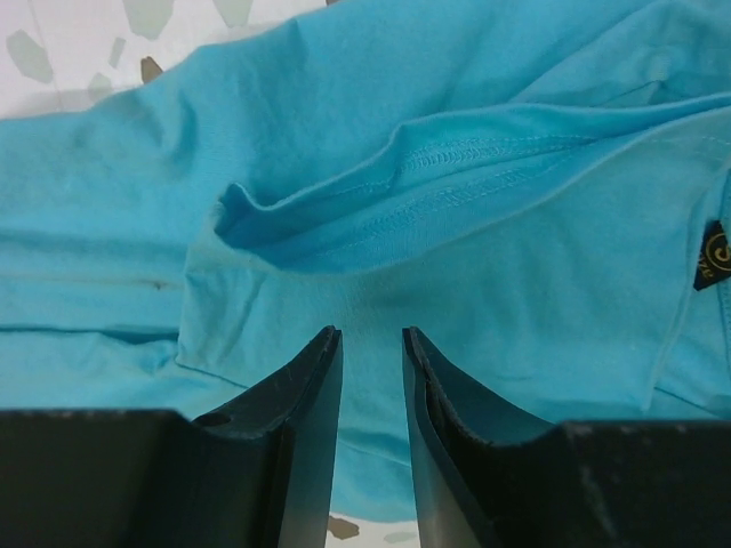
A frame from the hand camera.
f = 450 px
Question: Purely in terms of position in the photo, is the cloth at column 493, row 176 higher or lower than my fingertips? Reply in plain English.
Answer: The cloth at column 493, row 176 is higher in the photo.

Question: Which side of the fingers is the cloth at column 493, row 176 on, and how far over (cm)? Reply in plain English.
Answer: Something like 4.2 centimetres right.

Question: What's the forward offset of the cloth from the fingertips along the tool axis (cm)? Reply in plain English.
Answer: 4.2 centimetres.

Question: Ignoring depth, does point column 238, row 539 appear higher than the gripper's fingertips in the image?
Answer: No.

